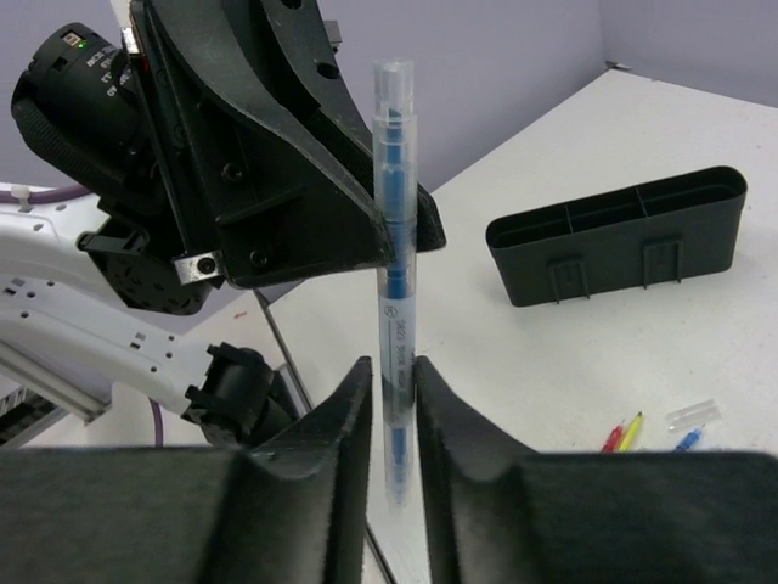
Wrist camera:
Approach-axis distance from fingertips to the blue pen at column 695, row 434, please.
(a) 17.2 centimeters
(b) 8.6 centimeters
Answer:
(b)
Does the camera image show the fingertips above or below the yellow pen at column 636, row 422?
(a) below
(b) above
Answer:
(b)
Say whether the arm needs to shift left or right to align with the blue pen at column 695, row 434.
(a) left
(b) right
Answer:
(b)
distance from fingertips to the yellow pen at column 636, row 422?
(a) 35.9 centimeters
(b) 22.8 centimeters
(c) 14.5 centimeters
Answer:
(a)
